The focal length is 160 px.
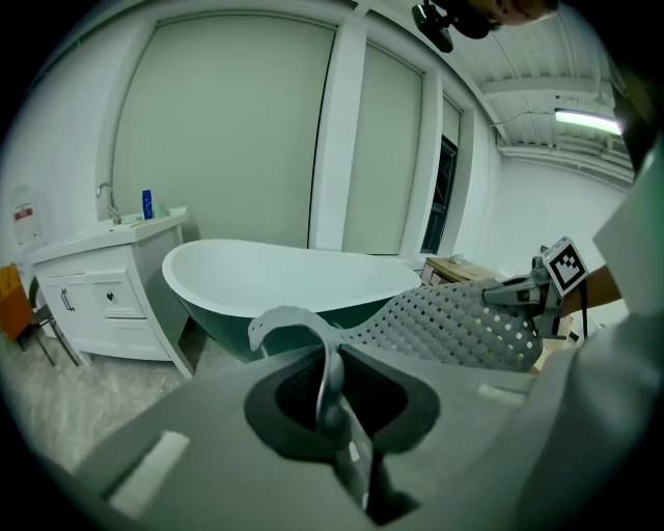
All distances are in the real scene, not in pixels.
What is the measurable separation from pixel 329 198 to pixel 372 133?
68.1 centimetres

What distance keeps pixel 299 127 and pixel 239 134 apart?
38.1 cm

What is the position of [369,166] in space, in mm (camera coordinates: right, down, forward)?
(279, -774, 1072)

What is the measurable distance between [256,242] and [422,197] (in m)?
1.41

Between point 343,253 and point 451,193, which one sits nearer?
point 343,253

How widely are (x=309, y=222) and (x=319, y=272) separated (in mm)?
383

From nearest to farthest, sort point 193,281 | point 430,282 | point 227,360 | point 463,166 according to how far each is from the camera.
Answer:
point 193,281 < point 227,360 < point 430,282 < point 463,166

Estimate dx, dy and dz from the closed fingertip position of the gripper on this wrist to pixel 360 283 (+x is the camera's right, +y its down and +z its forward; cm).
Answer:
(18.1, 6.9, 98.0)

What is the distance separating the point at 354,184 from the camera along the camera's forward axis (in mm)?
1081

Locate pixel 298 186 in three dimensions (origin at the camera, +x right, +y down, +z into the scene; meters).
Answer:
(-0.237, -0.539, 0.968)

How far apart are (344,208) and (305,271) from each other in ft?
1.61

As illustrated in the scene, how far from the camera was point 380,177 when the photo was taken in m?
1.14

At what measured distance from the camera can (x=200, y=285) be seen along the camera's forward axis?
0.47 meters

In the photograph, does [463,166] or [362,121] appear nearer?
[362,121]

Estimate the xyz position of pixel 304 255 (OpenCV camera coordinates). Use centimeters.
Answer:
(-17.3, -6.4, 91.2)

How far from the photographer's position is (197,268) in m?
0.49

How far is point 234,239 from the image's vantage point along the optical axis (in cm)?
92.5

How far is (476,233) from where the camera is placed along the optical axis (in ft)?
5.64

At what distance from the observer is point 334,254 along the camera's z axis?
3.256 ft

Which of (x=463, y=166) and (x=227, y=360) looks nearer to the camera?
(x=227, y=360)

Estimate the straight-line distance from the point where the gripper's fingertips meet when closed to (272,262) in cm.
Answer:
79.7

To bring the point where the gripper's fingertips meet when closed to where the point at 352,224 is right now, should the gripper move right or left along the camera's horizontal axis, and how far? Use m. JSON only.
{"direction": "right", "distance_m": 0.137}

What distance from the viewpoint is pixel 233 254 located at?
0.69 meters

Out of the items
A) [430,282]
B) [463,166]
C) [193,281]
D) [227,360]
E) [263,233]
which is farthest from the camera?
[463,166]

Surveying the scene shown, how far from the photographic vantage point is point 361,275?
42.56 inches

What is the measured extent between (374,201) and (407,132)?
752mm

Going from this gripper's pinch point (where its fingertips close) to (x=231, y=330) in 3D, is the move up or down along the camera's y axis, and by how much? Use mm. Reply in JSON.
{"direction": "down", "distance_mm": 90}
